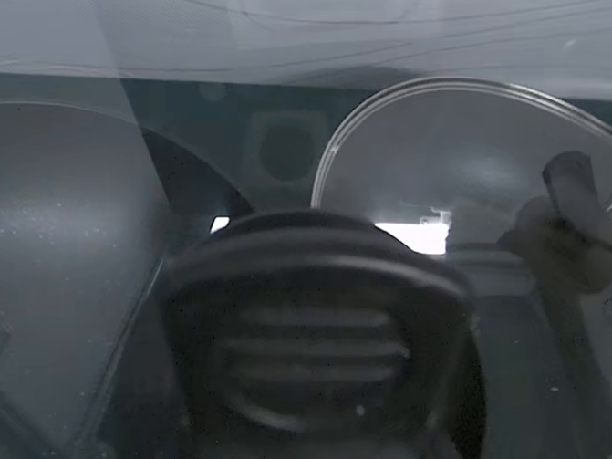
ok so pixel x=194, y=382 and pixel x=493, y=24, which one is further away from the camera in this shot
pixel x=493, y=24
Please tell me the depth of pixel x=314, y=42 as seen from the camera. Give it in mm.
516
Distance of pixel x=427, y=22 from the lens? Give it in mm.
526
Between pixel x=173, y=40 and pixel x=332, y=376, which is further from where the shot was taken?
pixel x=173, y=40
